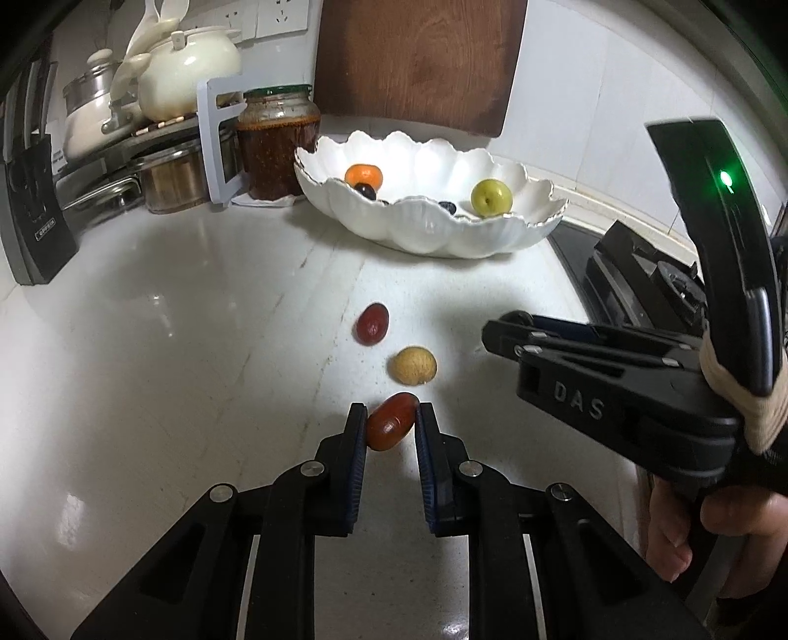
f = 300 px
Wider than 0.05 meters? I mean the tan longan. no
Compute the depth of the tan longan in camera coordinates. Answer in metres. 0.159
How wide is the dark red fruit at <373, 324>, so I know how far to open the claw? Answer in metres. 0.028
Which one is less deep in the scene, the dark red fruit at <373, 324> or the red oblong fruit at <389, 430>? red oblong fruit
